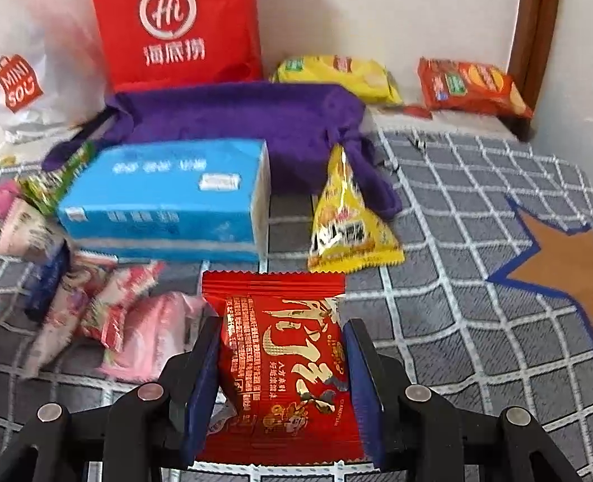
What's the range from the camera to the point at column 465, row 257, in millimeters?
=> roughly 243 millimeters
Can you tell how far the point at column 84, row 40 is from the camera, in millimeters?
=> roughly 405 millimeters
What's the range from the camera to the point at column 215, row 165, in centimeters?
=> roughly 23.4 centimeters
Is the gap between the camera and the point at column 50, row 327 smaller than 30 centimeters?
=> yes
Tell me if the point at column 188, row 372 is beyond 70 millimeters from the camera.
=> yes
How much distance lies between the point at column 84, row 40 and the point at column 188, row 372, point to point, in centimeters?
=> roughly 56.9 centimeters
